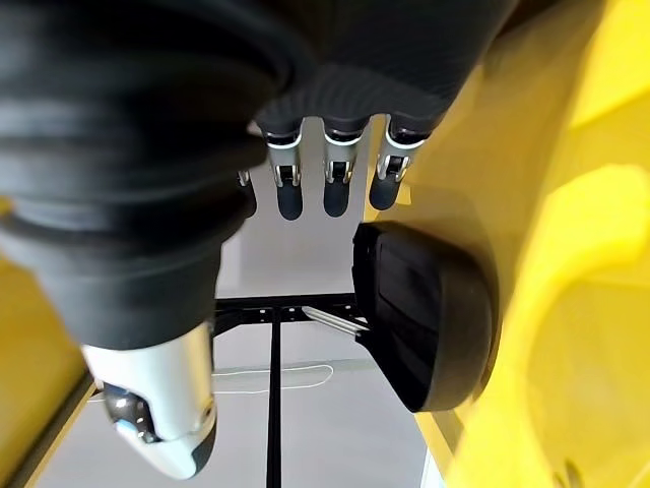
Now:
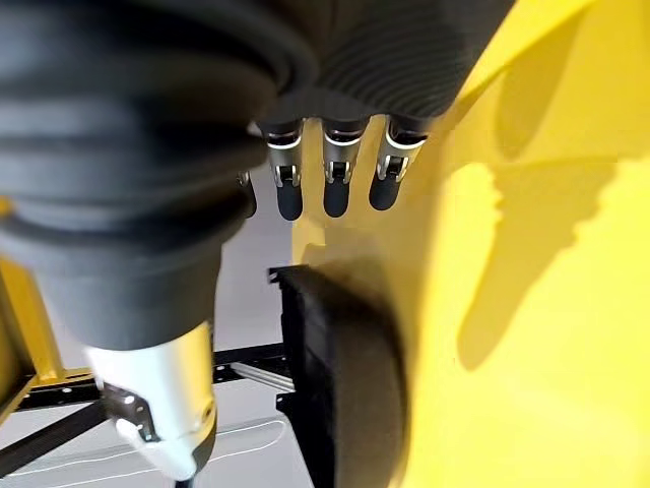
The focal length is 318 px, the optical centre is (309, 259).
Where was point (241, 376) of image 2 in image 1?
[310, 318]
